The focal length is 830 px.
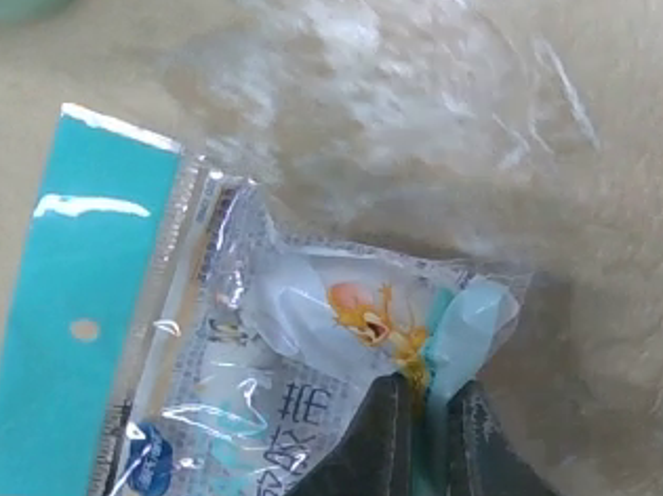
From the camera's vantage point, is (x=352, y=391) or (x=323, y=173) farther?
(x=323, y=173)

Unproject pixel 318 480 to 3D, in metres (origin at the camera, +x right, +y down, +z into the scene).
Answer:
(-0.001, 0.027, 0.096)

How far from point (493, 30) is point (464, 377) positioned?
7.1 centimetres

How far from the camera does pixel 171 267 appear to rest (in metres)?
0.150

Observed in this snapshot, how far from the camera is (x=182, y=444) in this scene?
0.525 ft

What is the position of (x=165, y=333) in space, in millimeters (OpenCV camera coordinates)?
(-30, 16, 154)

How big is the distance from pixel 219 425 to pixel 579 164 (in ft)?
0.281

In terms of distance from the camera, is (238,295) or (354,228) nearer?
(238,295)

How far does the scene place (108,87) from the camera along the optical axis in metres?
0.202

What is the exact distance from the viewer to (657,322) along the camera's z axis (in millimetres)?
159

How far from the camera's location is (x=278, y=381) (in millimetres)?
152

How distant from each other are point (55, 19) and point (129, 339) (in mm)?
90

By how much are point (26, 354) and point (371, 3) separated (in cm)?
9.5

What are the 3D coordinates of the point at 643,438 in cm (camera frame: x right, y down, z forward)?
(6.5, 4.0, 16.4)

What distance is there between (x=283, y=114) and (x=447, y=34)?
1.59 inches

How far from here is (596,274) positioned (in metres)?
0.163

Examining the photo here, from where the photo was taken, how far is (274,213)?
0.622 feet

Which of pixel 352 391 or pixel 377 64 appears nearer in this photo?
pixel 352 391

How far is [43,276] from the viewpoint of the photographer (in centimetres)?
14.8

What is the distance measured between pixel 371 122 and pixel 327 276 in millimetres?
47

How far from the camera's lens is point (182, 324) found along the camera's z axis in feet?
0.504
